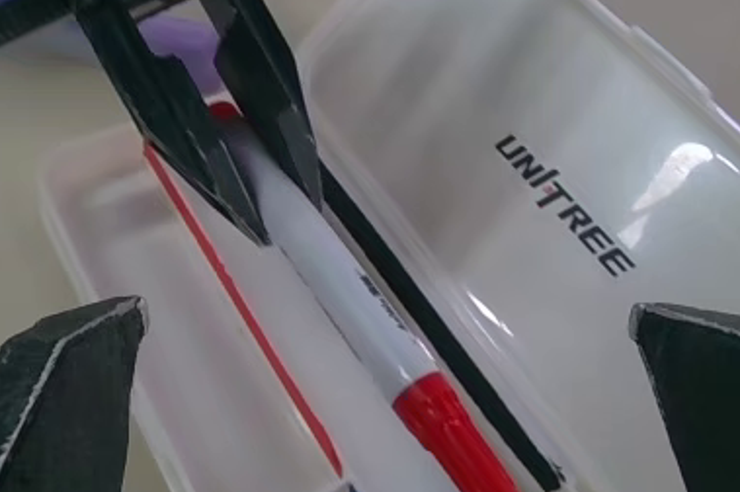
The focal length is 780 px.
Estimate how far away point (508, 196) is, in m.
0.232
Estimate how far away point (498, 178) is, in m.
0.234
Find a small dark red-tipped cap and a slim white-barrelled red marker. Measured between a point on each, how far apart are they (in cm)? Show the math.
Small dark red-tipped cap: at (430, 410), depth ≈ 18.5 cm
Slim white-barrelled red marker: at (377, 336), depth ≈ 18.8 cm
Difference in the image plane ≈ 2.1 cm
Depth difference = 18.8 - 18.5 = 0.3 cm
Distance = √(difference in the image plane² + depth difference²) = √(2.1² + 0.3²) = 2.1 cm
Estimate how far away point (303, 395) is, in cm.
22.0
